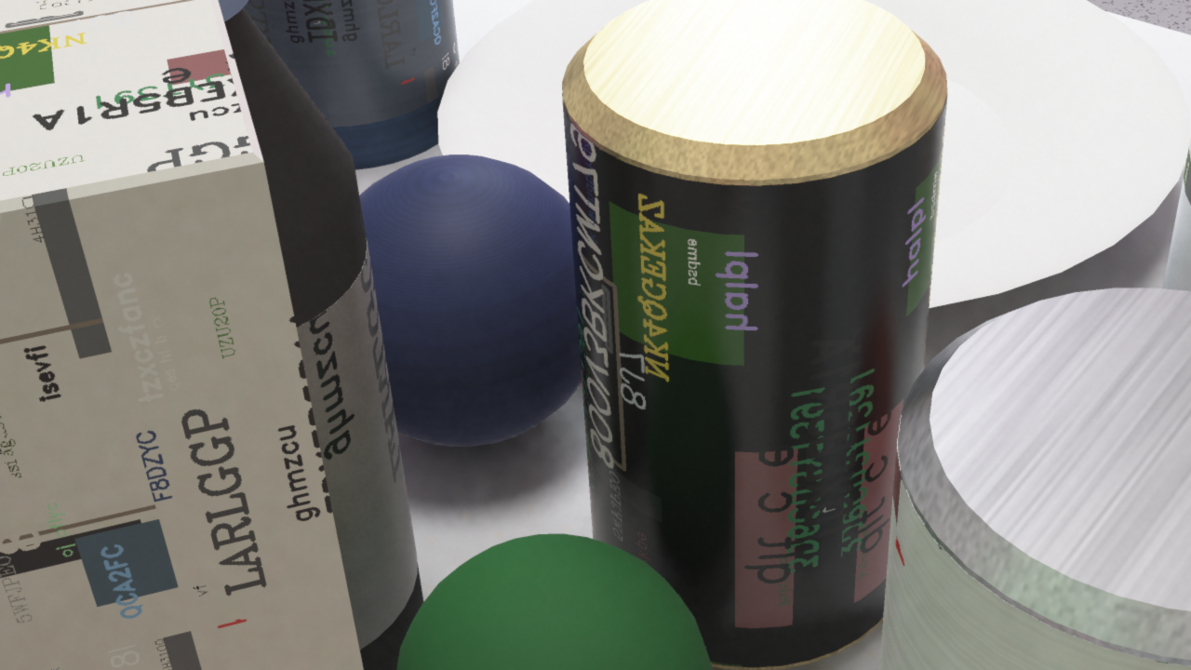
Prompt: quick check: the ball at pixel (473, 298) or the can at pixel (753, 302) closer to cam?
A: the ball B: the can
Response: B

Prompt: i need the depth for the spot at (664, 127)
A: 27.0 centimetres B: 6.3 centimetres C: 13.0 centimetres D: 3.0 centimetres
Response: A

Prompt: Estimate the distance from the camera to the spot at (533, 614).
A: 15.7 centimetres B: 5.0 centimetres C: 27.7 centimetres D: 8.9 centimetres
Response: C

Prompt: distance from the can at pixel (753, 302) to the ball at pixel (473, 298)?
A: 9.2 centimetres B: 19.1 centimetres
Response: A

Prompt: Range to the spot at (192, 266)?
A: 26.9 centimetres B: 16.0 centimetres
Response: B

